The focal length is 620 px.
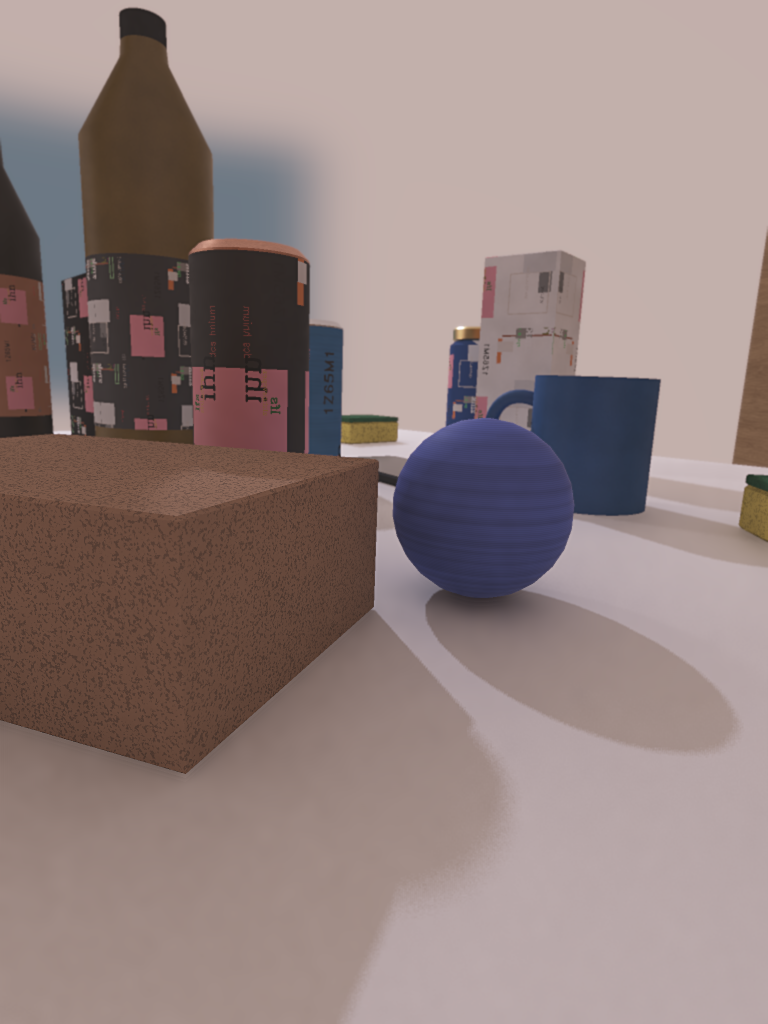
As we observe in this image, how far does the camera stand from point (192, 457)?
197mm

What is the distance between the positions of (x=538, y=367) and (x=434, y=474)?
443mm

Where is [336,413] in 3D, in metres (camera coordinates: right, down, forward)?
(-0.037, -0.077, 0.488)

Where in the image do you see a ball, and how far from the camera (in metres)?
[483, 508], 0.202 metres

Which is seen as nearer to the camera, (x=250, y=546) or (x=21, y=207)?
(x=250, y=546)

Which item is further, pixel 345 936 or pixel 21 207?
pixel 21 207

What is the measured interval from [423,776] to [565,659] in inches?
2.92

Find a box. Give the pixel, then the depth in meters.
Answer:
(527,325), 0.613 meters

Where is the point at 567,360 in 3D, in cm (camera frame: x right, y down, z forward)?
(18.6, -15.3, 63.2)

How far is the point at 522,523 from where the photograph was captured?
20.3 cm

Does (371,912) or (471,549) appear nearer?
(371,912)

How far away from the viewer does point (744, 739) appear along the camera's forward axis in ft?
0.48

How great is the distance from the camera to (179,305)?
427 millimetres

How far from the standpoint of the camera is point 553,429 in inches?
15.87

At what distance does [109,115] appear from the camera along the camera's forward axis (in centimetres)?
39.7

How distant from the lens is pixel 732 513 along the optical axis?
16.59 inches

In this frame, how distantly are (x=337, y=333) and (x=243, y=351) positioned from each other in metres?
0.22

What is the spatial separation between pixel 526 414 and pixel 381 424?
237 mm

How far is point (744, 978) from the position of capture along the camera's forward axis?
0.09m
